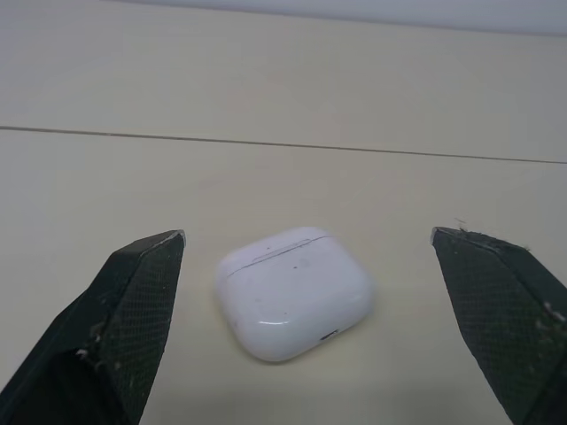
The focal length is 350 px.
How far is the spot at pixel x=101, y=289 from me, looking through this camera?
6.5 centimetres
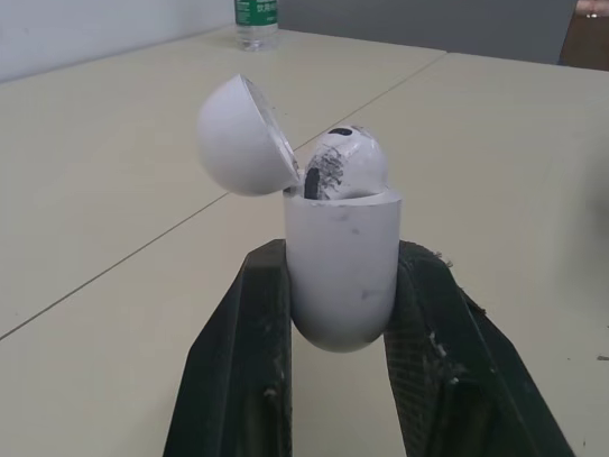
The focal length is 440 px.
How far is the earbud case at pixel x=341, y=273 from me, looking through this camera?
7.3 centimetres
